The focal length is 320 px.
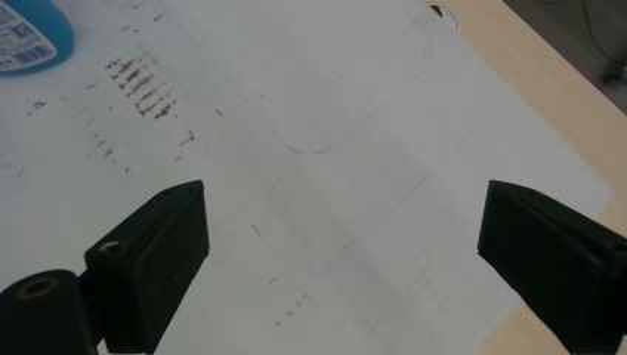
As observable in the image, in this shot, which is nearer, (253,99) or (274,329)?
(274,329)

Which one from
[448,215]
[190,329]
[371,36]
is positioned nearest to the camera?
[190,329]

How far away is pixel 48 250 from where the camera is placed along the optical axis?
0.806ft

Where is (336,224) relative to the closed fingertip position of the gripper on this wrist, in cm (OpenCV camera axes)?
(1.0, 3.2, 15.1)

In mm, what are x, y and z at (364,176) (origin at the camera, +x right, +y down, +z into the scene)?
(44, 0, 274)

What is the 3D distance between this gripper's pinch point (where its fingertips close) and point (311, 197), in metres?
0.156

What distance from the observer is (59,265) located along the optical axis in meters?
0.244

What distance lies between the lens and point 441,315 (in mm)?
253

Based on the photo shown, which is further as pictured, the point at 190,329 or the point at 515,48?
the point at 515,48

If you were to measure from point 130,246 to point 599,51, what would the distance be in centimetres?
167.4

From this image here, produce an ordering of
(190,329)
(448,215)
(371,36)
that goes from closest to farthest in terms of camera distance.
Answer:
1. (190,329)
2. (448,215)
3. (371,36)

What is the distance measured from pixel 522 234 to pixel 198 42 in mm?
299

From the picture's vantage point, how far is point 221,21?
299 mm

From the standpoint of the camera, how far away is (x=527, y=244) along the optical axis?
7.6cm

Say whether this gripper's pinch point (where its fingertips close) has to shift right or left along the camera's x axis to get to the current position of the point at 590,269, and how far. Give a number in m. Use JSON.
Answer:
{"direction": "right", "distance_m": 0.044}

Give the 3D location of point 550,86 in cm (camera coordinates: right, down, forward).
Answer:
(23.3, -8.9, 31.3)

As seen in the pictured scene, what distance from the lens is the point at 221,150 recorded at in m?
0.271

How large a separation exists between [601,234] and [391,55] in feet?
0.886

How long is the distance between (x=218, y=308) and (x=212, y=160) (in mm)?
117

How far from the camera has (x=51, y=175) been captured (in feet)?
0.847

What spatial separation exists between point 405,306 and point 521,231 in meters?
0.198

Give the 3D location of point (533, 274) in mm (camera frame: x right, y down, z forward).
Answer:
(52, 23, 75)

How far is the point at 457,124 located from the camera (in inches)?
11.44

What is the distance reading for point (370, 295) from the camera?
0.253 meters

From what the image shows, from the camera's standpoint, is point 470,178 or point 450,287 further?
point 470,178

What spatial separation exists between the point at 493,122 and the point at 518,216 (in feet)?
0.826

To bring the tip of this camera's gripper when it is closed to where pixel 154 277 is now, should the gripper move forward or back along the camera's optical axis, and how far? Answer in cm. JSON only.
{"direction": "back", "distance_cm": 4.6}
